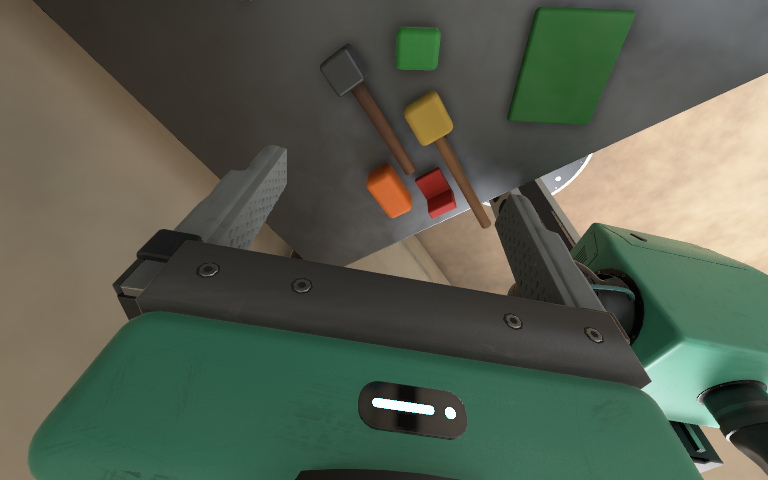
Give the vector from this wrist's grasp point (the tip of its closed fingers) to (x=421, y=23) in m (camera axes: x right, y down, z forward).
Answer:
(0.046, -0.276, 0.283)

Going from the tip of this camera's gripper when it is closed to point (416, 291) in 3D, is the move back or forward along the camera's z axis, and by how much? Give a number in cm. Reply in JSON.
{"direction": "back", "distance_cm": 8.5}

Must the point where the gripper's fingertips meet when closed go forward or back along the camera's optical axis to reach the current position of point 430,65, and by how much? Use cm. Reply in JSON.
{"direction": "forward", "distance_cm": 28.5}

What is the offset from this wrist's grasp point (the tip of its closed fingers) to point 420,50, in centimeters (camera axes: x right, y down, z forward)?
(4.3, -23.3, 27.4)

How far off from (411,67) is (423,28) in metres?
0.048

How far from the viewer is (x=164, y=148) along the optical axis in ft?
2.255

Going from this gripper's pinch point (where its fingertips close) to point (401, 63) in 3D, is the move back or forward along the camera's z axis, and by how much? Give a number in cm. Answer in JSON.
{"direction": "forward", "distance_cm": 28.5}

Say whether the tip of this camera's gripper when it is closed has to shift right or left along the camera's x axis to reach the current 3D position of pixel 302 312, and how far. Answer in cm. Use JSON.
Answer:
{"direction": "left", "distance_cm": 2.4}

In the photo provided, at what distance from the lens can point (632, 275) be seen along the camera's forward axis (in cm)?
47.7

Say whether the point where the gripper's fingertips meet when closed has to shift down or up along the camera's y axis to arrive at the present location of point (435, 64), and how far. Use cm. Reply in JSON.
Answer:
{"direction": "up", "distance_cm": 22.0}

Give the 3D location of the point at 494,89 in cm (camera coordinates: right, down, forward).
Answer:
(17.1, -23.2, 49.4)

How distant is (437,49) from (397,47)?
0.180 feet

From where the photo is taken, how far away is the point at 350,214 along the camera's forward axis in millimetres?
657

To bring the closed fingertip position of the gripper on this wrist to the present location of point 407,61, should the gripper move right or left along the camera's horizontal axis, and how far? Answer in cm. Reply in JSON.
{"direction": "right", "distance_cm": 2.6}

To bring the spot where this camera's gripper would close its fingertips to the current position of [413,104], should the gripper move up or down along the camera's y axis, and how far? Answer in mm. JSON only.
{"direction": "up", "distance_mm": 183}

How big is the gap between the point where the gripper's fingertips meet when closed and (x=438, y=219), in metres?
0.501

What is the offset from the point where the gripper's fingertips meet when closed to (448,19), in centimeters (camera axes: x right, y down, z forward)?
(8.2, -27.8, 27.9)

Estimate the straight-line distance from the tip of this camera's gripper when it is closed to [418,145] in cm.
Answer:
42.1

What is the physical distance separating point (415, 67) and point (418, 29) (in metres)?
0.045

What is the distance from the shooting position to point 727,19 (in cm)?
42.5
